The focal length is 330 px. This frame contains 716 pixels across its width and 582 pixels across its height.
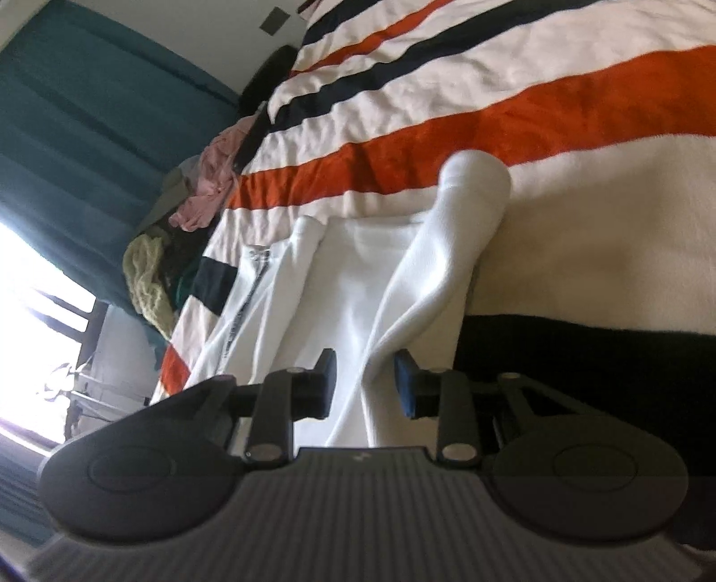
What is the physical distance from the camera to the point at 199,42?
1381mm

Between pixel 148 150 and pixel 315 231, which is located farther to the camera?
pixel 148 150

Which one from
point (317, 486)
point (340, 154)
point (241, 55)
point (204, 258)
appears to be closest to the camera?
point (317, 486)

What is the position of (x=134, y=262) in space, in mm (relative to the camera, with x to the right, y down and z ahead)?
(-1085, -76, 1301)

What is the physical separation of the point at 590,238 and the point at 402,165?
213 mm

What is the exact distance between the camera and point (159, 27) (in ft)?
4.116

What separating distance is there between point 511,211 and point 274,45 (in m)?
1.726

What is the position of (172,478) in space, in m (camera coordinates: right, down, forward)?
(-0.034, 0.035, 0.044)

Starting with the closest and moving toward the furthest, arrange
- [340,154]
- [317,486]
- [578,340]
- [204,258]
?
[317,486], [578,340], [340,154], [204,258]

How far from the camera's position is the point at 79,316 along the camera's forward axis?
1369 mm

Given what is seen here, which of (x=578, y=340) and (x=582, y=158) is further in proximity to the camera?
(x=582, y=158)

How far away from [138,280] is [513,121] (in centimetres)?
152.2

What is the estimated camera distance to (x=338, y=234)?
30.9cm

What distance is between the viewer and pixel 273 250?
443 mm

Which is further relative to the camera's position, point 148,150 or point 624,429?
point 148,150

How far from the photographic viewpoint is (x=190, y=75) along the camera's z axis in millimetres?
1563

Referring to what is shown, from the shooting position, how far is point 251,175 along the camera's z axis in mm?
660

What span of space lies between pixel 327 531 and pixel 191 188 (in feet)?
5.165

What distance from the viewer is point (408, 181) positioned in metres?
0.306

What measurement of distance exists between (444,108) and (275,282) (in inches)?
9.61

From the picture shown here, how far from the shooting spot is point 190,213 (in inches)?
49.23

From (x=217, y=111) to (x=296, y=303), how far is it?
1935 mm

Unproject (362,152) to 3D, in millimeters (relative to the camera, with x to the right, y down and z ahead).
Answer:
(-3, -154, 389)
